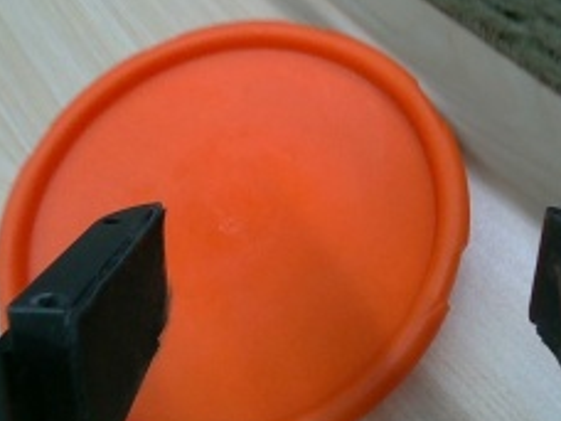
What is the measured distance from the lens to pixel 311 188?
176 millimetres

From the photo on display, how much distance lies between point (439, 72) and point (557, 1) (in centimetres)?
4.8

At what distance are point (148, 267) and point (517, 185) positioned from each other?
129 millimetres

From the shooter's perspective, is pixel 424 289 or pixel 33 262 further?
pixel 33 262

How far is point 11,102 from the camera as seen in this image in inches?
9.33

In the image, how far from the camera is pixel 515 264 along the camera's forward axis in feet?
0.525

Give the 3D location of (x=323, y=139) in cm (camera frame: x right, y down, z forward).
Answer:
(1.5, -2.4, 18.1)

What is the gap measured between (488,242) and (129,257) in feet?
0.397

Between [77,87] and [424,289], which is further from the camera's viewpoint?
[77,87]

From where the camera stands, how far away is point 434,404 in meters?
0.148

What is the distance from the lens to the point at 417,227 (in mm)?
157

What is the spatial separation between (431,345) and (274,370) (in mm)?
46

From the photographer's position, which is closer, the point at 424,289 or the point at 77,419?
the point at 77,419

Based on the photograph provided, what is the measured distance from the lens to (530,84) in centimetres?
18.6

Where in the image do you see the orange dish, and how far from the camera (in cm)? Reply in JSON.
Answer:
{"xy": [269, 208], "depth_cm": 17.8}

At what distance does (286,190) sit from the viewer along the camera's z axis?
0.587 feet

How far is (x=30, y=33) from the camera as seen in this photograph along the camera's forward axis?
25.5 centimetres

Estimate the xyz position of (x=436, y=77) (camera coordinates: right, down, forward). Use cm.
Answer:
(5.8, -4.9, 19.6)
